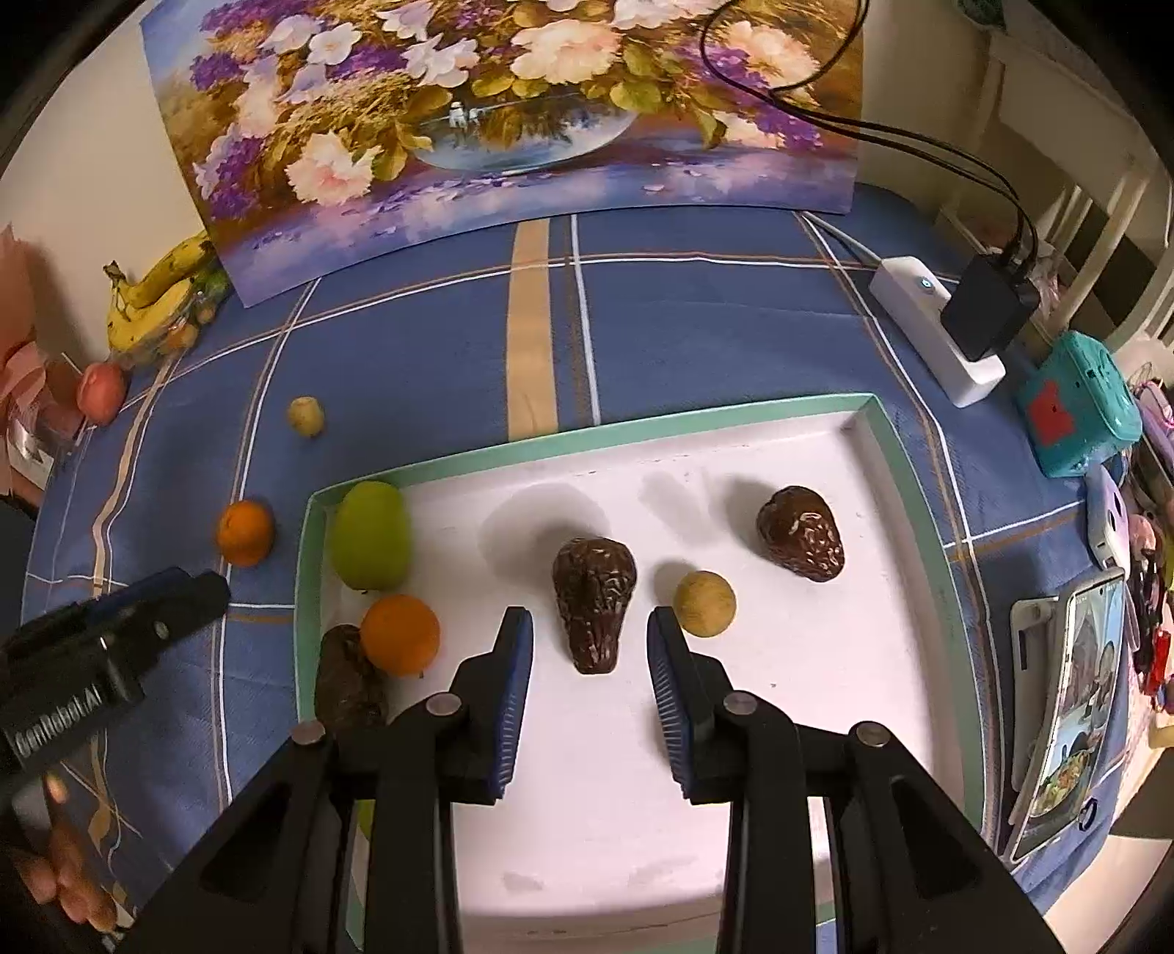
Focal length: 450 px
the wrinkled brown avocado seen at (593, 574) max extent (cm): 5.3
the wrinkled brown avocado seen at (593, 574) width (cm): 2.6
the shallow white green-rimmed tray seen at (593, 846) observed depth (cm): 14.8
